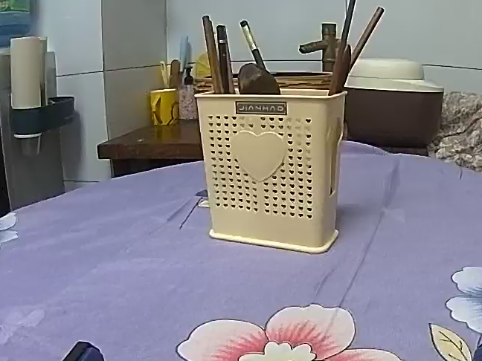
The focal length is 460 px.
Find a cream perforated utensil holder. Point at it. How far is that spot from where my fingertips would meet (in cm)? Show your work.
Where the fingertips would meet: at (292, 339), depth ≈ 12.9 cm
Cream perforated utensil holder: at (269, 151), depth ≈ 43.1 cm
Ahead = object depth − fingertip depth = 43.1 − 12.9 = 30.2 cm
Right of the fingertips ≈ -1.9 cm
Down from the fingertips ≈ -9.5 cm
Straight-line distance = √(ahead² + right² + down²) = √(30.2² + (-1.9)² + (-9.5)²) = 31.7 cm
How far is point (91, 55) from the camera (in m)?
1.06
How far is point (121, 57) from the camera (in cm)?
114.5
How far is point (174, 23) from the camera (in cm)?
138.5
